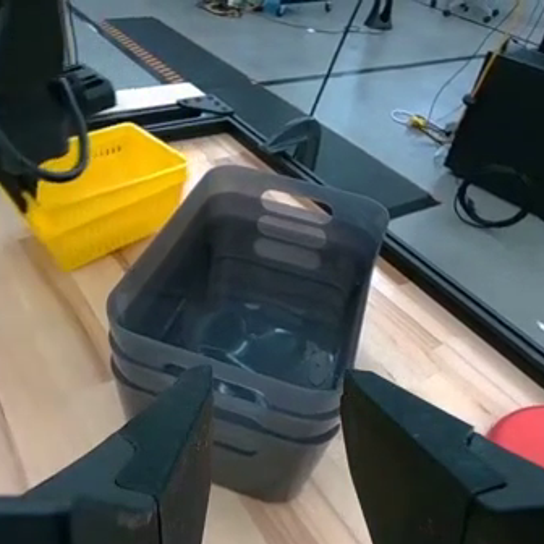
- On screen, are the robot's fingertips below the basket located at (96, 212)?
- Yes.
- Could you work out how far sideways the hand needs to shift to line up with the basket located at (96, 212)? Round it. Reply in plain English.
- 5 inches left, approximately.
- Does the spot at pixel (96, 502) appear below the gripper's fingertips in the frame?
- Yes.
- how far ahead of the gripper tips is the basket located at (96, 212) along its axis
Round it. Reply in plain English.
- Around 15 inches to go.
